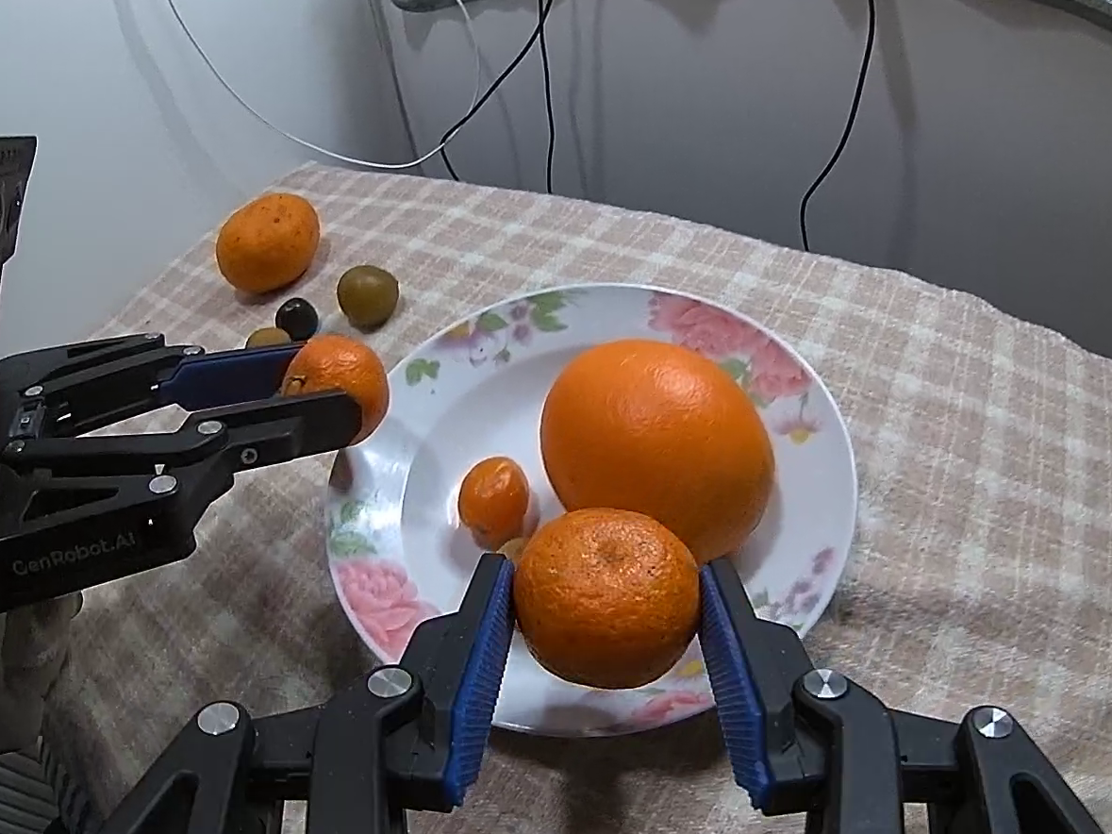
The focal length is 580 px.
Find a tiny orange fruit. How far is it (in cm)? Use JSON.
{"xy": [492, 499], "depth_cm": 19.1}
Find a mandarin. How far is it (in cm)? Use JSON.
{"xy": [607, 600], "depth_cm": 10.4}
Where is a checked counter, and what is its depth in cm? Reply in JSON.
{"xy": [1020, 433], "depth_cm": 21.3}
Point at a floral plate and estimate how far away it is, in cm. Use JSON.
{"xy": [822, 433], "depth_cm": 18.8}
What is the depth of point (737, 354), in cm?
22.0
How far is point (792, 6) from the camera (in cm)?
31.7
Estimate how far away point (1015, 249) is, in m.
0.353
